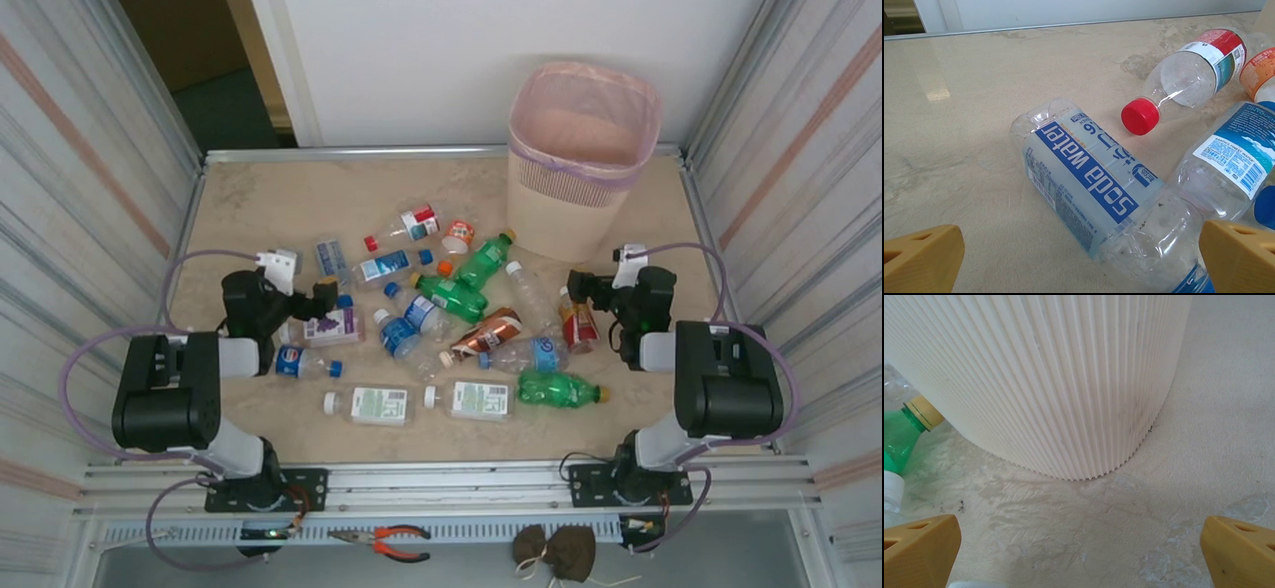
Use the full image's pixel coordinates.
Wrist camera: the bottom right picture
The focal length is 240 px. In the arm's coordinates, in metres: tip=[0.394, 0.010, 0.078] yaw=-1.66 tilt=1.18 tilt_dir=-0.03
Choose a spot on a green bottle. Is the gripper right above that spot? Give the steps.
Green bottle: pixel (897, 438)
Spot straight below the gripper: (1096, 567)
Offset right in the image ~ -0.160 m
Offset up in the image ~ 0.093 m
Image right, in the arm's axes = (cos(yaw), sin(yaw)) = (cos(-1.66), sin(-1.66)) = (-0.089, -0.996)
Image up, in the arm's axes = (-sin(yaw), cos(yaw)) = (0.996, -0.089)
Move = offset right * image right + offset up * image up = -0.160 * (-0.089, -0.996) + 0.093 * (0.996, -0.089) = (0.107, 0.151) m
New position = tip + move = (0.394, 0.010) + (0.107, 0.151) = (0.501, 0.161) m
Distance to move = sqrt(0.107**2 + 0.151**2) = 0.185 m
Lined up (within 0.02 m)? 0.185 >= 0.02, so no
